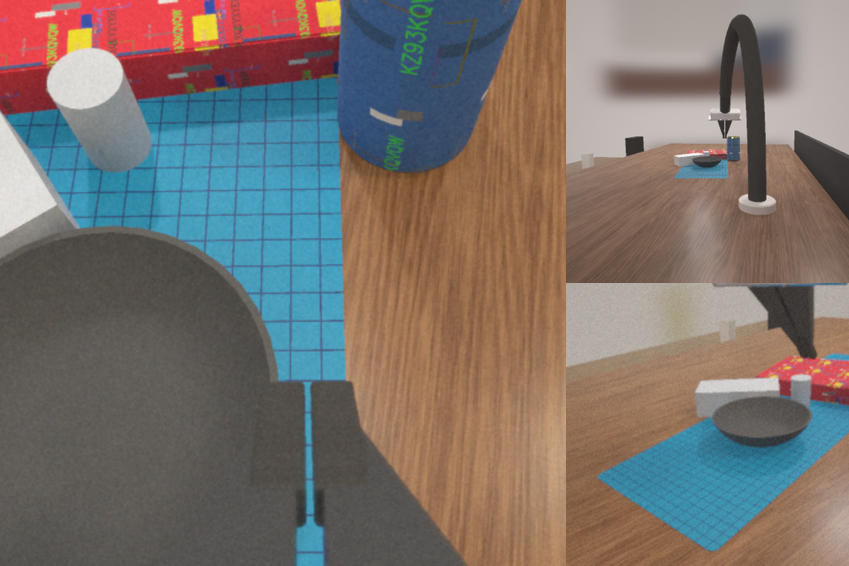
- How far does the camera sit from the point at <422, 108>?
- Approx. 242 mm
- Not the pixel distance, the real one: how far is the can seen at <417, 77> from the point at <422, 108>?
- Approx. 19 mm
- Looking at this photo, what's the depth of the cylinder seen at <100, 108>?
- Approx. 258 mm
